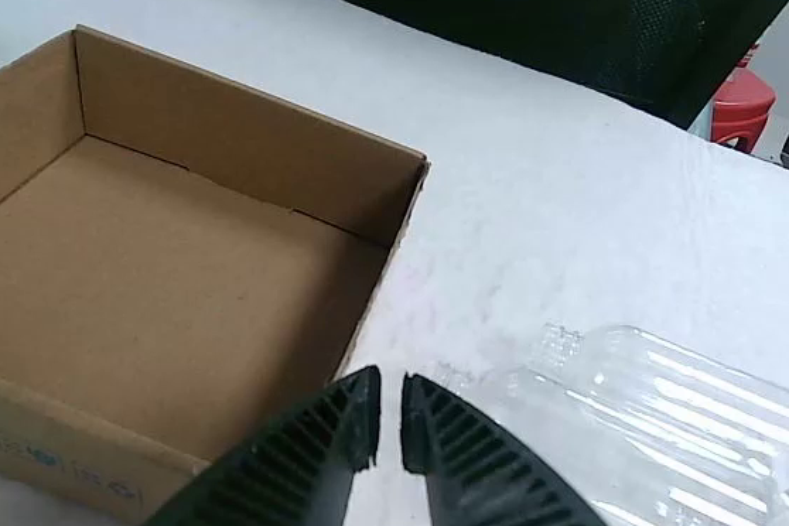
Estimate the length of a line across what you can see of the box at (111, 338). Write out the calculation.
Real size ≈ 17.2 cm
Edge pixels: (54, 491), (211, 73)
Apparent size = √((211 - 54)² + (491 - 73)²) = 447 px
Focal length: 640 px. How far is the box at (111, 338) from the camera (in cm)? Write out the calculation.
Distance from the camera = focal length · real size / apparent size = 640 · 17.2 / 447 = 24.6 cm
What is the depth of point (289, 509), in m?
0.093
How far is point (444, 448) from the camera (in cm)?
10.9
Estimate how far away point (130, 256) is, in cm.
26.9
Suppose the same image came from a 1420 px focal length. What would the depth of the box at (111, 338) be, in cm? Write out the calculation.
Distance from the camera = focal length · real size / apparent size = 1420 · 17.2 / 447 = 54.6 cm
